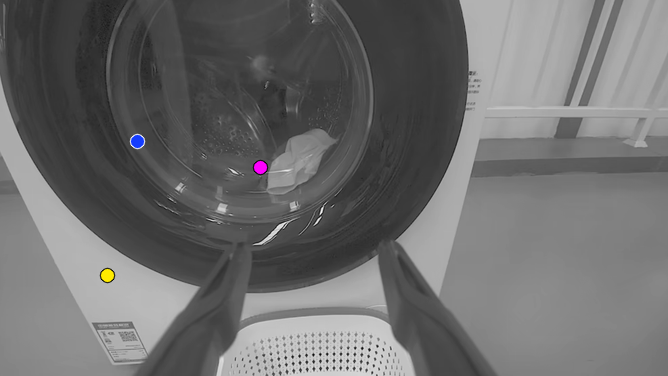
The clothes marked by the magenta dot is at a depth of fifty-one centimetres.
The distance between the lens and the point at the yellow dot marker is forty-five centimetres.
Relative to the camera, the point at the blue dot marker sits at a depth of forty centimetres.
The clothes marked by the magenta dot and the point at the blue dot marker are seventeen centimetres apart.
